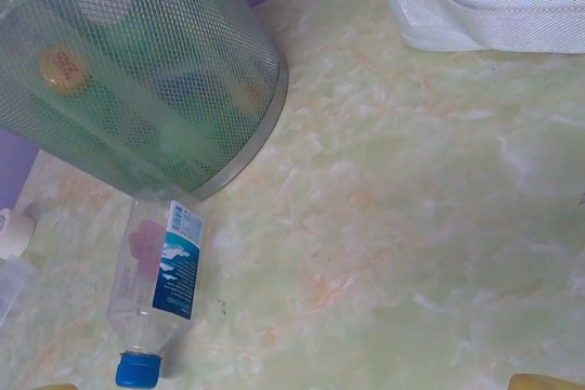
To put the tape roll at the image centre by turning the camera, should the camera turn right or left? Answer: left
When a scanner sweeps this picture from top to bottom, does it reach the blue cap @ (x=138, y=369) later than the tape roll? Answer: yes
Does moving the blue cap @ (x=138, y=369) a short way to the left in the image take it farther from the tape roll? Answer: no
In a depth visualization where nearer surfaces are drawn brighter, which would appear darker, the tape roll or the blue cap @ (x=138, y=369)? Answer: the tape roll
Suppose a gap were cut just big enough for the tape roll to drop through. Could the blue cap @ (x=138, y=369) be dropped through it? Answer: yes
